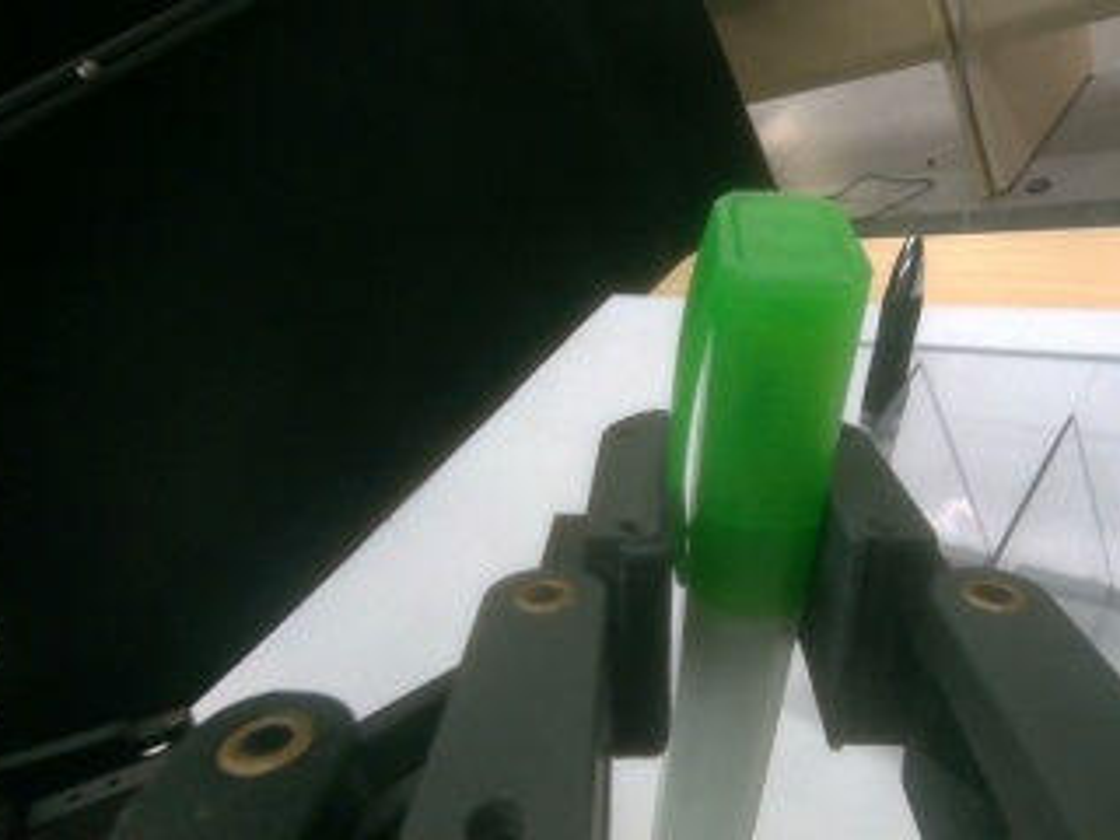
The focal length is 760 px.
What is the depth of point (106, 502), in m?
1.020
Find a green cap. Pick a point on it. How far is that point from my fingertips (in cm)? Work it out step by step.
Where the fingertips would meet: pixel (720, 464), depth ~ 11.2 cm
Green cap: pixel (778, 299), depth ~ 7.1 cm
Ahead = object depth - fingertip depth = 7.1 - 11.2 = -4.1 cm
Right of the fingertips ~ 0.2 cm
Down from the fingertips ~ -1.8 cm
Distance = sqrt(ahead**2 + right**2 + down**2) = sqrt((-4.1)**2 + 0.2**2 + (-1.8)**2) = 4.5 cm
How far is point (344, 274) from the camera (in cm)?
119.9
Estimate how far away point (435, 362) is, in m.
1.304
